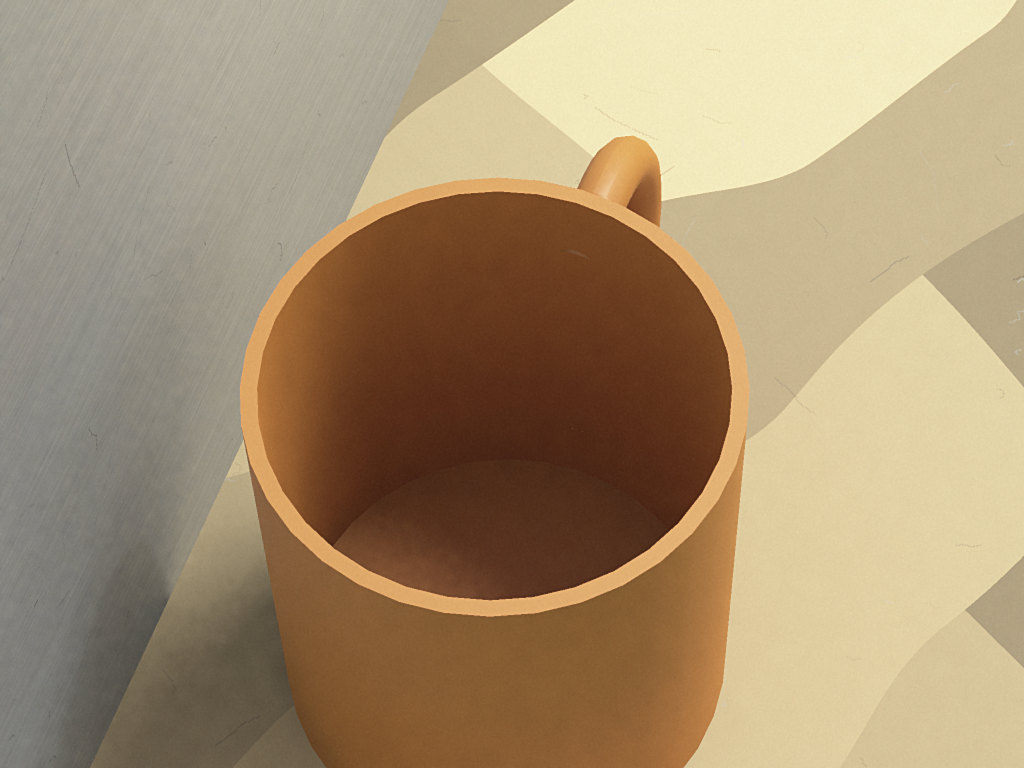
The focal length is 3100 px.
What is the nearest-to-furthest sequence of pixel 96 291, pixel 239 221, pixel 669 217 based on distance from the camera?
pixel 96 291 < pixel 239 221 < pixel 669 217

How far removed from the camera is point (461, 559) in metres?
0.63

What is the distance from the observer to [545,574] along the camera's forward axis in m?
0.63

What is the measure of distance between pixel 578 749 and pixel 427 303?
3.50 inches

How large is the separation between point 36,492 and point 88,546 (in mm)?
38

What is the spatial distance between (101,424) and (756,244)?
0.577 feet

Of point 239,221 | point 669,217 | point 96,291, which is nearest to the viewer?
point 96,291

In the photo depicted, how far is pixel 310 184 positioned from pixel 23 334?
147mm

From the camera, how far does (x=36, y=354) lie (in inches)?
20.24

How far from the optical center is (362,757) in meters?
0.59

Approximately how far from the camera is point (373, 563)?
0.63 metres

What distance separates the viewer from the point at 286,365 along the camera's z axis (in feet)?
1.84

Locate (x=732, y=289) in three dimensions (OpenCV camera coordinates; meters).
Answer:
(0.048, -0.020, 0.667)

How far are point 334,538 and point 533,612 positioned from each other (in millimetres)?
123

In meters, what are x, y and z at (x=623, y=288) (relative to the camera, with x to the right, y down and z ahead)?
(0.021, -0.018, 0.572)

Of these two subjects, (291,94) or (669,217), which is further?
(669,217)

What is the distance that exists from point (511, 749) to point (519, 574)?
0.07 metres

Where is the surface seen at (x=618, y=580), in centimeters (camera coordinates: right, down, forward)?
(1.8, 3.3, 51.7)

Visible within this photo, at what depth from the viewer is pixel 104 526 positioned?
0.58 metres

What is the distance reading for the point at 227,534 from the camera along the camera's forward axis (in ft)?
2.10

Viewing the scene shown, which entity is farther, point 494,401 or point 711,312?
point 494,401

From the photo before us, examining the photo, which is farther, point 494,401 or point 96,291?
point 494,401

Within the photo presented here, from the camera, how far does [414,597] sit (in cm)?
51.6
